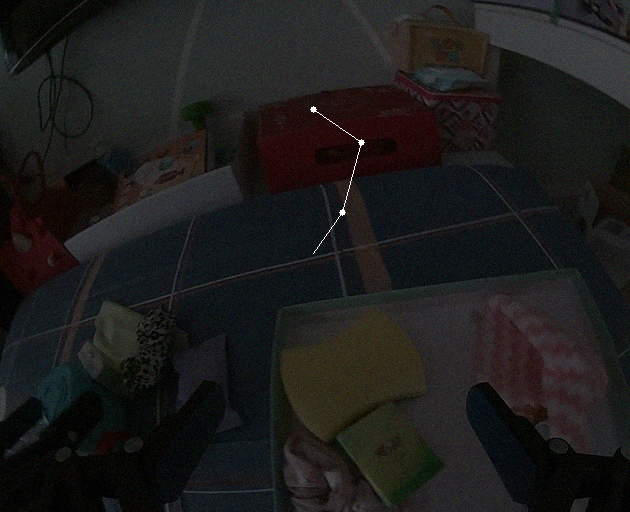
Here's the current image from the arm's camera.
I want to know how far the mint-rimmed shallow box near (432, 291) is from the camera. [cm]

22.7

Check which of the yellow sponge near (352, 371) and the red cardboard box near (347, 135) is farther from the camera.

red cardboard box

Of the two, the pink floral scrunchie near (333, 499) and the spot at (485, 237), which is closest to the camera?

pink floral scrunchie near (333, 499)

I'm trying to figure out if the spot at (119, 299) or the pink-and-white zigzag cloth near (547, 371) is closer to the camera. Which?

pink-and-white zigzag cloth near (547, 371)

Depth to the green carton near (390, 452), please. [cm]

14.9

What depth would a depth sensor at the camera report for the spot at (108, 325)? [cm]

30.2

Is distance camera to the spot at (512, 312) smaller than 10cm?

no

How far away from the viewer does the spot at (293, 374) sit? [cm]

19.7

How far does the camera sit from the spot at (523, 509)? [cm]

10.7

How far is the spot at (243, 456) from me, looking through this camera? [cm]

18.7

